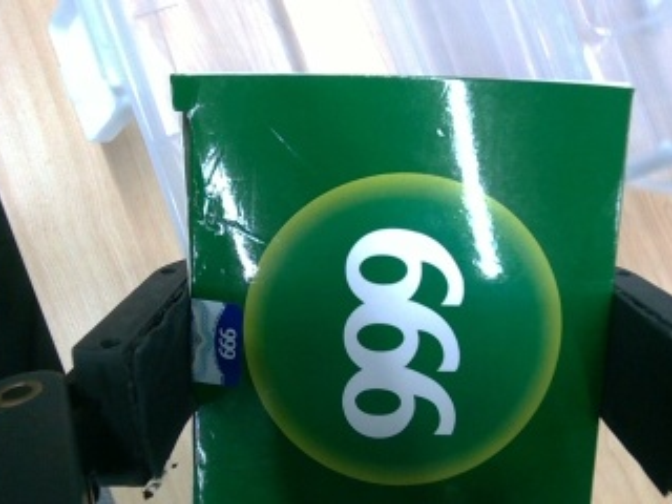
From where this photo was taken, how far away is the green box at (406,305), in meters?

0.078 meters

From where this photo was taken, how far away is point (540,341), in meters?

0.079 meters

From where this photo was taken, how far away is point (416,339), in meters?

0.079 meters

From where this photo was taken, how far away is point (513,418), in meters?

0.081 meters

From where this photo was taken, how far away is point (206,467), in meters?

0.086 meters

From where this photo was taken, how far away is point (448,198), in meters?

0.076 meters

